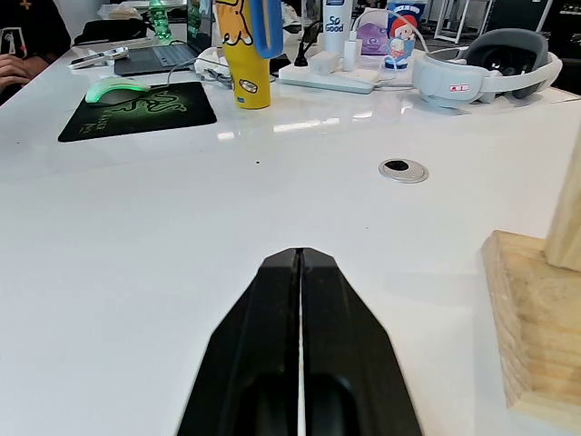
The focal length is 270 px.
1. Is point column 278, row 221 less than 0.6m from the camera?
Yep
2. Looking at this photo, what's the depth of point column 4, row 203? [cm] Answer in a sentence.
Seen from the camera, point column 4, row 203 lies at a depth of 29.3cm.
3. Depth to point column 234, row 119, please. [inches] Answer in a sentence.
Point column 234, row 119 sits 19.0in from the camera.
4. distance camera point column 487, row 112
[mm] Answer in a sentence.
The distance from the camera to point column 487, row 112 is 499mm.
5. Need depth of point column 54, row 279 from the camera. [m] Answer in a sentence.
The distance between the lens and point column 54, row 279 is 0.218m.
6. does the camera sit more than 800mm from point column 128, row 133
Nope
